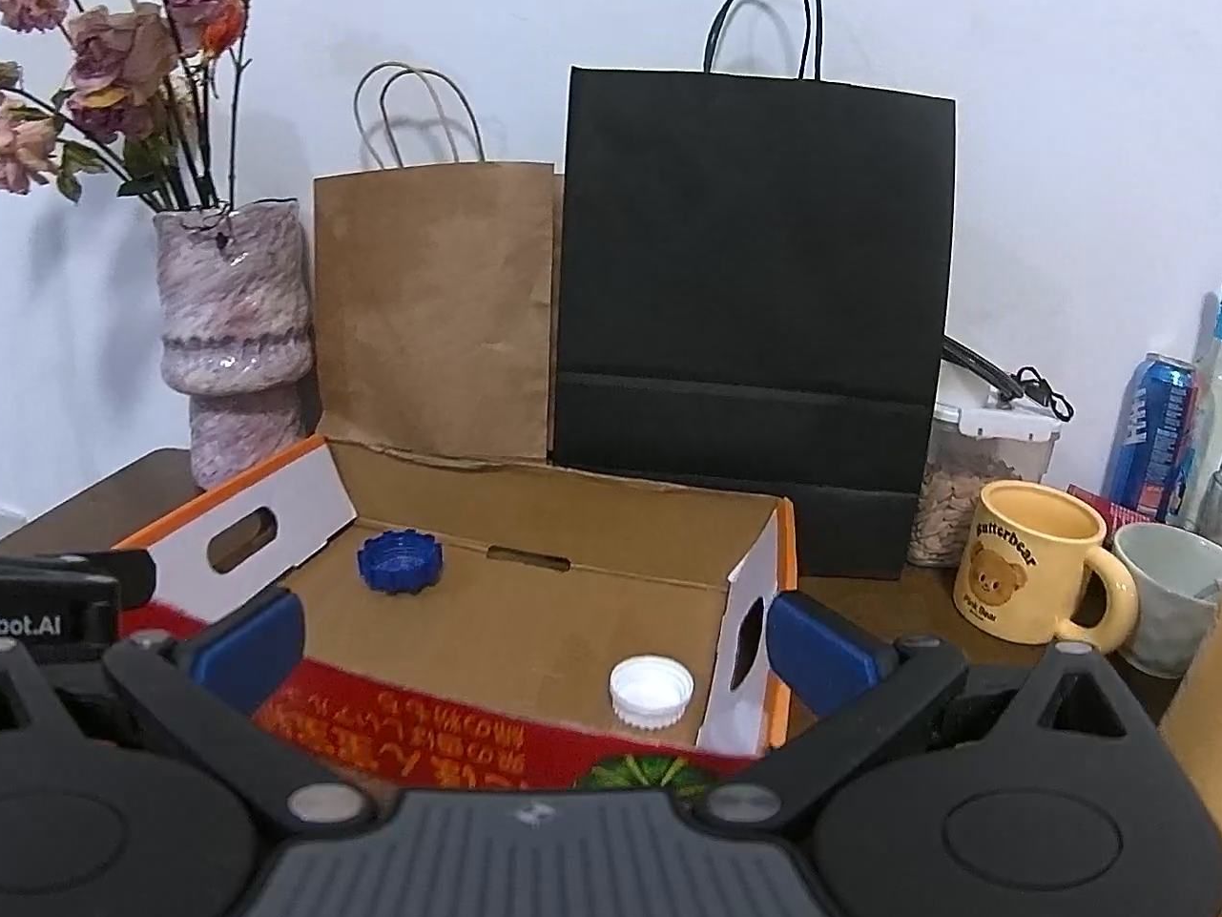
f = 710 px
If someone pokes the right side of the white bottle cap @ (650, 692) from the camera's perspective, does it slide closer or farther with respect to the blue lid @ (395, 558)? closer
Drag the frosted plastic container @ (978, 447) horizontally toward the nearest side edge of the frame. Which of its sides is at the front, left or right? right
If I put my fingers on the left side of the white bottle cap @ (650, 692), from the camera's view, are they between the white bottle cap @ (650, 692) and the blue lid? yes
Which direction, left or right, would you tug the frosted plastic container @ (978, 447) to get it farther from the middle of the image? right
